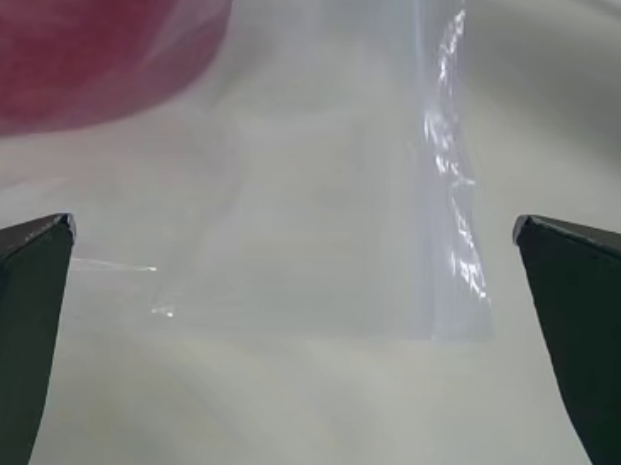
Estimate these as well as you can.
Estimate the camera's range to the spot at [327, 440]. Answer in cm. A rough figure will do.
Approximately 20 cm.
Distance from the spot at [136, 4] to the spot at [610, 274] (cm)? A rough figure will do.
Approximately 22 cm.
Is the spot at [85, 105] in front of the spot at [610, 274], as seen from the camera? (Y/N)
N.
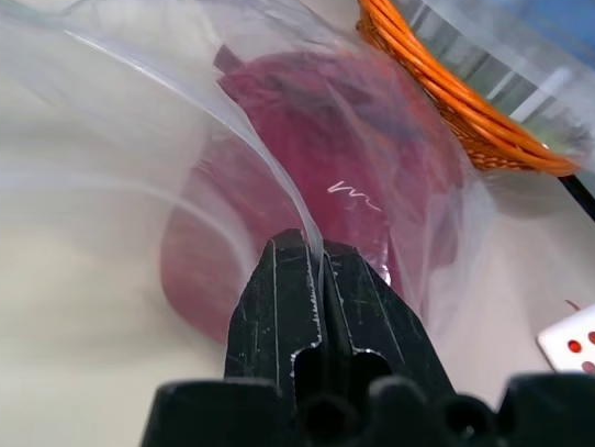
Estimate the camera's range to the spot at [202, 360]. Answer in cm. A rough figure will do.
Approximately 18 cm.
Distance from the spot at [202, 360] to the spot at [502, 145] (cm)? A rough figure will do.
Approximately 26 cm.
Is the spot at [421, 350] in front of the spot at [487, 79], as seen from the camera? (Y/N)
Y.
